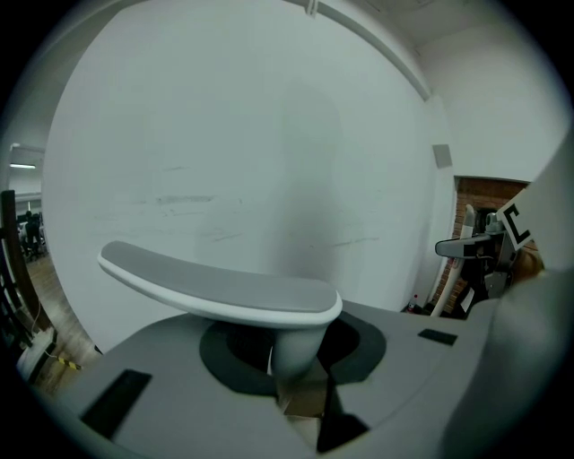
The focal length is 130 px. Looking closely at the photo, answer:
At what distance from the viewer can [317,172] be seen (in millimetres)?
373

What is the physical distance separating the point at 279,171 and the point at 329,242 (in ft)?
0.895

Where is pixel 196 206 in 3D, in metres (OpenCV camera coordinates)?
(-0.212, -0.051, 0.280)

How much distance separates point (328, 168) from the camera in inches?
15.09

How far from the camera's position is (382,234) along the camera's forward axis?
550mm

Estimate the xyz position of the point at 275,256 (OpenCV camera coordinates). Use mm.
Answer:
(-34, 81, 377)

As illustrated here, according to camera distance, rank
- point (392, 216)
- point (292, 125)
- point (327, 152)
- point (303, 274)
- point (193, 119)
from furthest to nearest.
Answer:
point (392, 216), point (303, 274), point (327, 152), point (292, 125), point (193, 119)

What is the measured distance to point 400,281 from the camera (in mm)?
758

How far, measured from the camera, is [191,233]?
286 mm

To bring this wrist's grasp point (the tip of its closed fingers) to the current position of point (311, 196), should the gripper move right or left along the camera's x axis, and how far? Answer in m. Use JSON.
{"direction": "right", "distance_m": 0.061}

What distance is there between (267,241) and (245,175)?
0.180 meters

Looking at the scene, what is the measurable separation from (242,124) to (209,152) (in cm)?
10.8

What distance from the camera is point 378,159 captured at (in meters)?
0.456

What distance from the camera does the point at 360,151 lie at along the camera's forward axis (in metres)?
0.416

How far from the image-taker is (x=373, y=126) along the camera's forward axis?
0.416m

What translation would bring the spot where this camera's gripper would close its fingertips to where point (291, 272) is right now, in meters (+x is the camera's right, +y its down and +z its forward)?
(0.002, 0.082, 0.295)

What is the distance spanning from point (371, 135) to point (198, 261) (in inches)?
28.58

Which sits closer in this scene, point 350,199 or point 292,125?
point 292,125

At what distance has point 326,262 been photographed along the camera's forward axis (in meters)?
0.449

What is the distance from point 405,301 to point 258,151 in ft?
5.299

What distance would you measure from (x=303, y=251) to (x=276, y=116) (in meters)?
0.389

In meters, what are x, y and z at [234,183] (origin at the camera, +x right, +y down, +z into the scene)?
(-0.127, -0.108, 0.302)

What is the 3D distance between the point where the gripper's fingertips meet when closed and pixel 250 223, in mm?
255

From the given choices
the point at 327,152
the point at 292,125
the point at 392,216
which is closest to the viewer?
the point at 292,125

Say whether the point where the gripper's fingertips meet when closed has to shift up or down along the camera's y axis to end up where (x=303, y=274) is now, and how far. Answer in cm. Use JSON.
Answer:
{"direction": "down", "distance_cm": 9.8}

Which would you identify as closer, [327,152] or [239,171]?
[239,171]

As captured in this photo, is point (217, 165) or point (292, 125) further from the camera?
point (292, 125)
